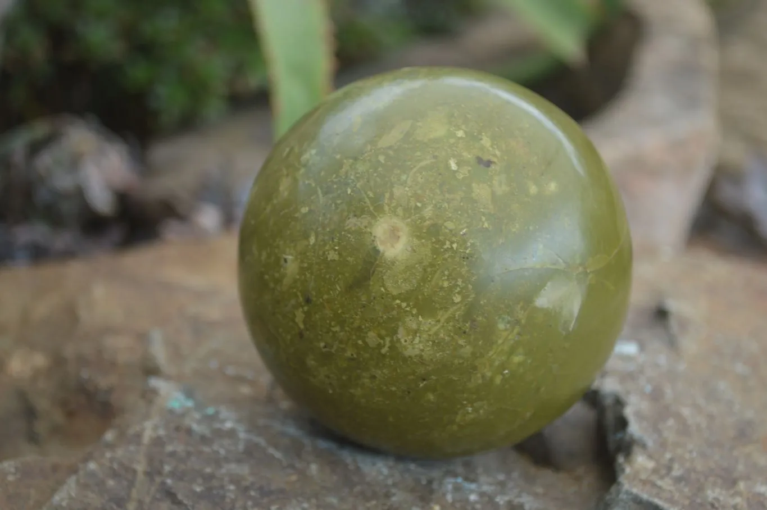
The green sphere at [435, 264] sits 18.5 cm from the camera.
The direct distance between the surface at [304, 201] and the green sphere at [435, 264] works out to 2.5 cm.
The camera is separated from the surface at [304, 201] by 19.3 cm.
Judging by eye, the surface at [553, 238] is 18.9 cm from the camera.
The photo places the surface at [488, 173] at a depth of 18.8 cm.
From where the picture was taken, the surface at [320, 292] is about 19.0 cm away.
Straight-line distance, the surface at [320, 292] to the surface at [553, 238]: 3.9 cm.
